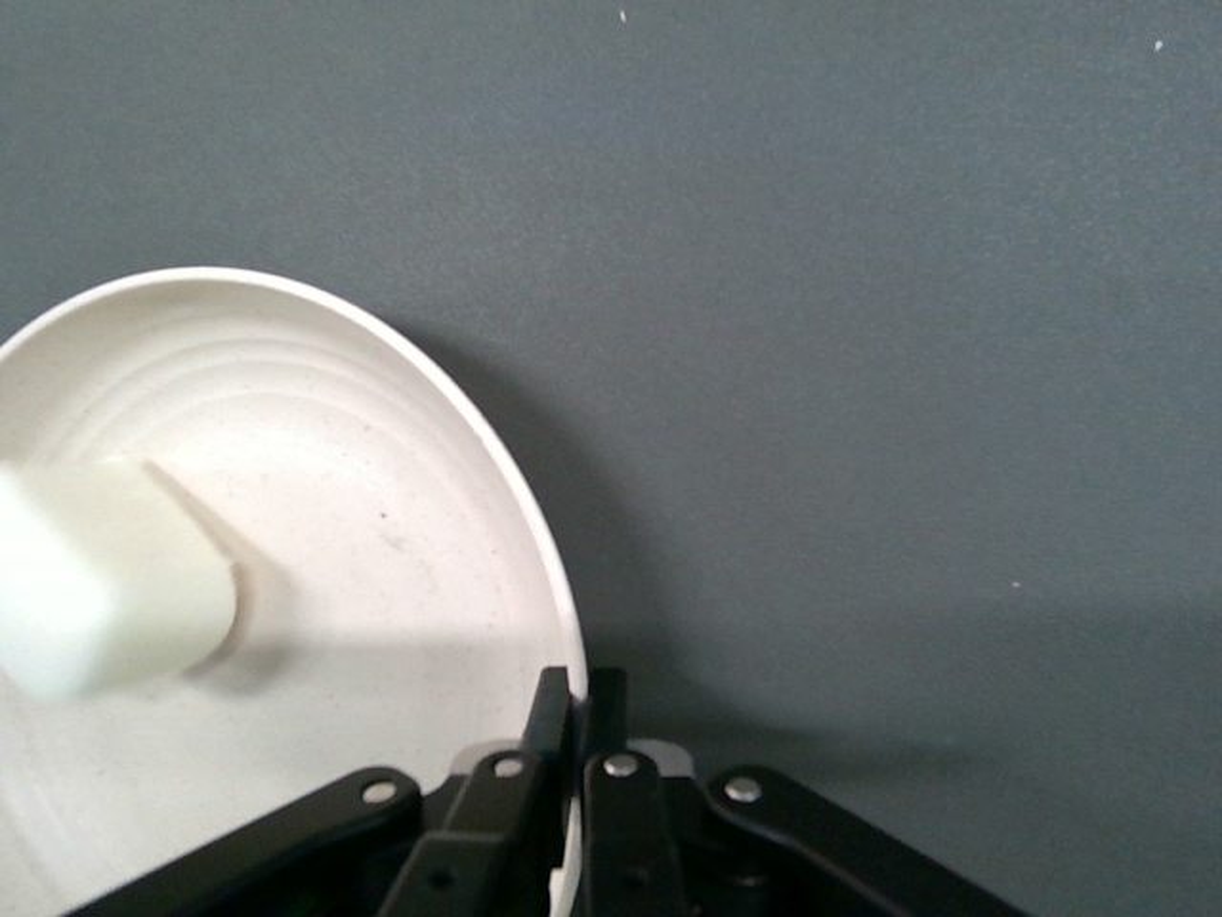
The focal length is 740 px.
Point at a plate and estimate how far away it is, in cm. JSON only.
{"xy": [365, 480], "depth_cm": 18.4}
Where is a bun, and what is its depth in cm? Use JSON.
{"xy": [105, 575], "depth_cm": 16.5}
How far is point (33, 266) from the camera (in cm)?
21.1
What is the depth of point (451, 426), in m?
0.17
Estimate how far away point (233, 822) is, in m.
0.20
